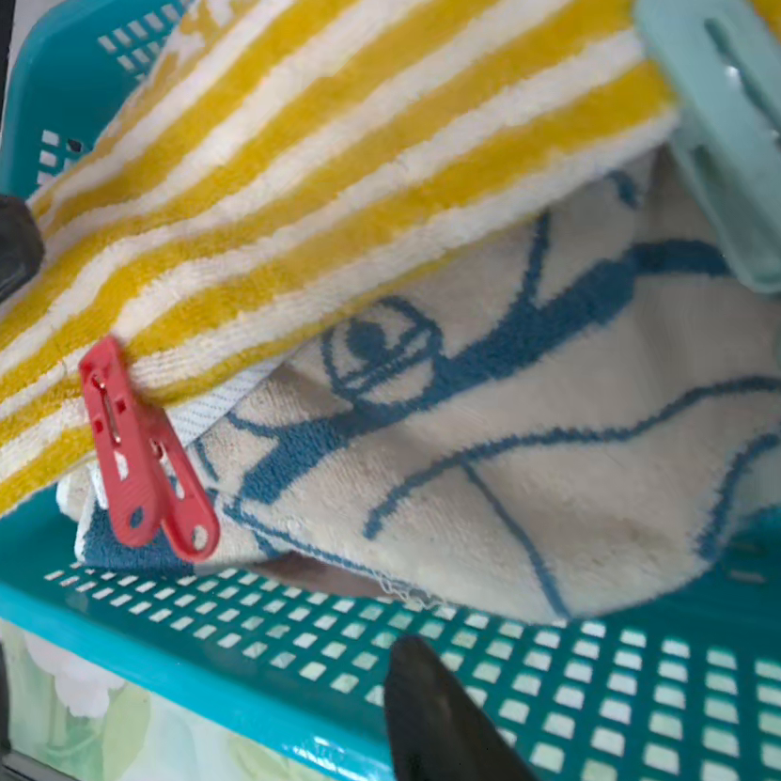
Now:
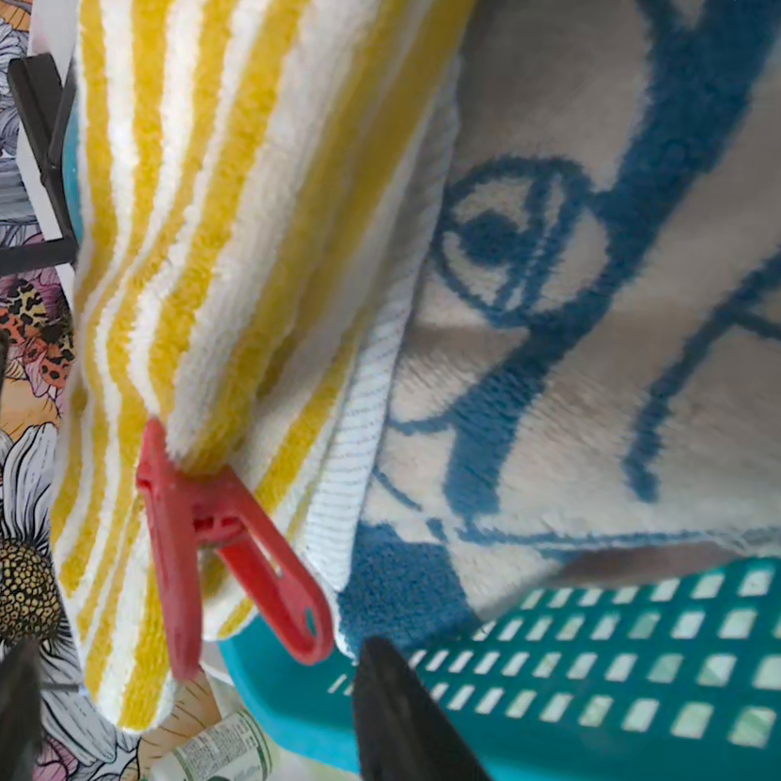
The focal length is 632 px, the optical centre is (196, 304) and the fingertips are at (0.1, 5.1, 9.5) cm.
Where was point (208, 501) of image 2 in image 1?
[151, 426]
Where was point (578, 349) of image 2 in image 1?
[376, 433]
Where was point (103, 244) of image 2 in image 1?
[133, 183]
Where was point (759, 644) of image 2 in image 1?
[361, 644]
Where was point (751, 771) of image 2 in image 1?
[333, 702]
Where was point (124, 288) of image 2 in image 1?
[159, 240]
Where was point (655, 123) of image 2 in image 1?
[492, 340]
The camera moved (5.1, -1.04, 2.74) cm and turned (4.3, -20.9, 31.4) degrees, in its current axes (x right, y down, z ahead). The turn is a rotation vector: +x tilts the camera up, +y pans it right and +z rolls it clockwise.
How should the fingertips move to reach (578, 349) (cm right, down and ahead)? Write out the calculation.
Same point in image 1: (376, 433)
Lens distortion: small
With the camera's turn undone = (376, 433) rotated by (-4.3, 20.9, -31.4) degrees = (731, 303)
Disparity in x = 731 - 578 = 153 px
Pixels from centre = 731 - 196 = 535 px
Depth = (focal length * move right - pixels from centre * move ahead) / disparity = (632 * 5.1 - 535 * 2.74) / 153 = (3223.2 - 1465.9) / 153 = 1757.3 / 153 = 11.5 cm
Right of the camera = (x - centre x) * depth / focal length = (578 - 196) * 11.5 / 632 = 7.0 cm
Down from the camera = (y - centre y) * depth / focal length = (349 - 304) * 11.5 / 632 = 0.8 cm
Offset = (right, down, depth) - fingertips = (7.0, 0.8, 11.5) - (0.1, 5.1, 9.5) = (6.9, -4.3, 2.0) cm
Between the fingers? no
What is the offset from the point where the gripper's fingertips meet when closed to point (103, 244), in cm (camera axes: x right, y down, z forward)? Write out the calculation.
Same point in image 1: (133, 183)
Lens distortion: small
With the camera's turn undone = (133, 183) rotated by (-4.3, 20.9, -31.4) degrees = (313, 217)
Disparity in x = 313 - 103 = 210 px
Pixels from centre = 313 - 196 = 117 px
Depth = (focal length * move right - pixels from centre * move ahead) / disparity = (632 * 5.1 - 117 * 2.74) / 210 = (3223.2 - 320.58) / 210 = 2902.62 / 210 = 13.8 cm
Right of the camera = (x - centre x) * depth / focal length = (103 - 196) * 13.8 / 632 = -2.0 cm
Down from the camera = (y - centre y) * depth / focal length = (244 - 304) * 13.8 / 632 = -1.3 cm
Offset = (right, down, depth) - fingertips = (-2.0, -1.3, 13.8) - (0.1, 5.1, 9.5) = (-2.1, -6.4, 4.3) cm
Between the fingers? no
